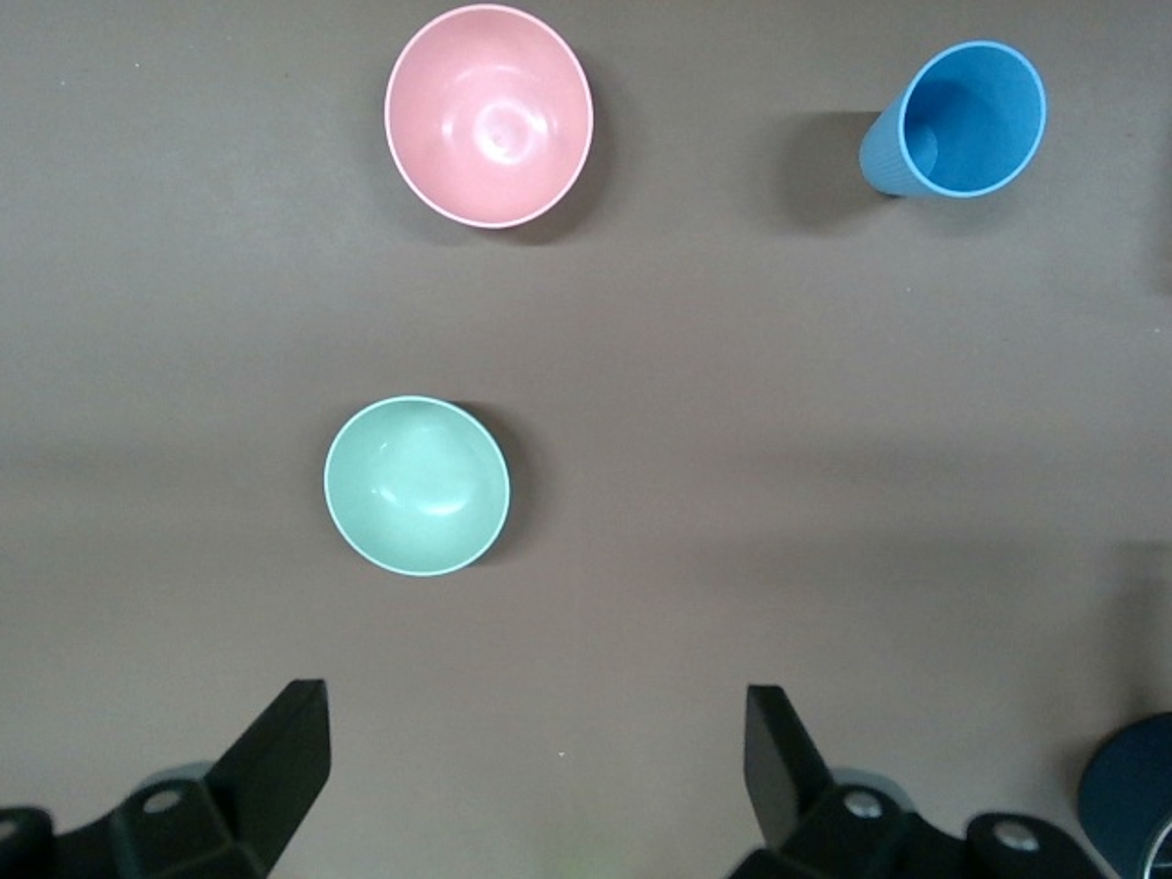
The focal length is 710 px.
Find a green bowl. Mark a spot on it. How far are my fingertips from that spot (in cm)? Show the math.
Where the fingertips would meet: pixel (543, 700), depth: about 16.4 cm
Green bowl: pixel (416, 475), depth: about 56.2 cm
Forward = object depth - fingertip depth = 56.2 - 16.4 = 39.8 cm
Right of the fingertips: about -12.7 cm
Down from the fingertips: about -3.4 cm
Straight-line distance = sqrt(forward^2 + right^2 + down^2) = sqrt(39.8^2 + (-12.7)^2 + (-3.4)^2) = 41.9 cm
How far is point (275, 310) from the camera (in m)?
0.540
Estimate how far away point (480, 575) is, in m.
0.582
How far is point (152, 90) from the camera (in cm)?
50.9
